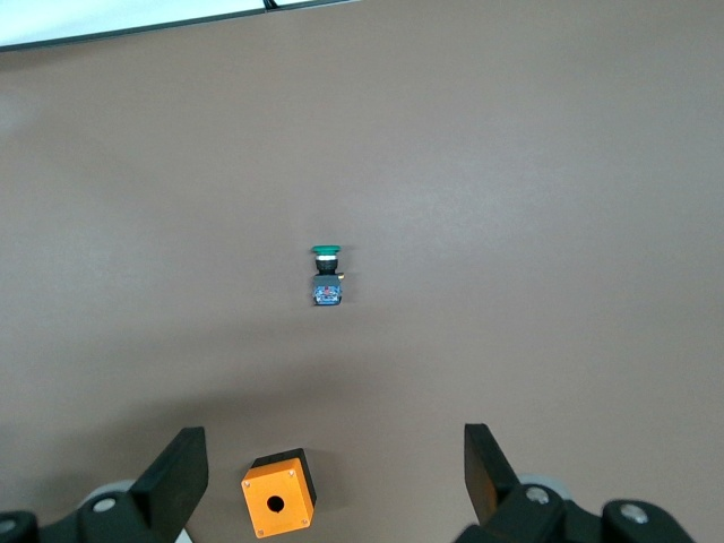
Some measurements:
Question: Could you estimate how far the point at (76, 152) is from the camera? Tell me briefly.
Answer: Roughly 60.7 centimetres from the viewpoint.

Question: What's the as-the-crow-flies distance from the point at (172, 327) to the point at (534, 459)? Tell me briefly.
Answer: ~53.6 centimetres

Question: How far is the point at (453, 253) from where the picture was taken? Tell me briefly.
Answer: Approximately 59.1 centimetres.

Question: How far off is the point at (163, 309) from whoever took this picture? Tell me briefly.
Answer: Maybe 61.1 centimetres.

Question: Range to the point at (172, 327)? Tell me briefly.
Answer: I'd estimate 61.2 centimetres.

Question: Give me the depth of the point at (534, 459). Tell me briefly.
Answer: About 60.0 centimetres from the camera.

